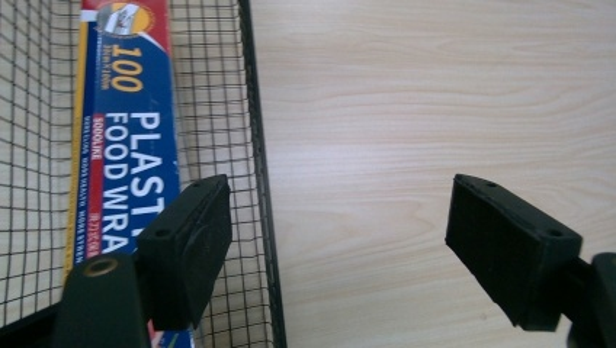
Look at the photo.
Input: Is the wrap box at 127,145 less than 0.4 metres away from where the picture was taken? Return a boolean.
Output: True
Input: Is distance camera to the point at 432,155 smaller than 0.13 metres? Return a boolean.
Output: False
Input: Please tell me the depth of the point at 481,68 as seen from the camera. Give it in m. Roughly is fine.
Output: 0.34 metres
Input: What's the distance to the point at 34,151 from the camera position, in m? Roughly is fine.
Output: 0.23 metres
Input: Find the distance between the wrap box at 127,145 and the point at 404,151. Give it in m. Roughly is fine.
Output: 0.23 metres
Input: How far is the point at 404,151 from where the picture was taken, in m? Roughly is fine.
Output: 0.30 metres
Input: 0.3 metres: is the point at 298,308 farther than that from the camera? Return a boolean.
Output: False
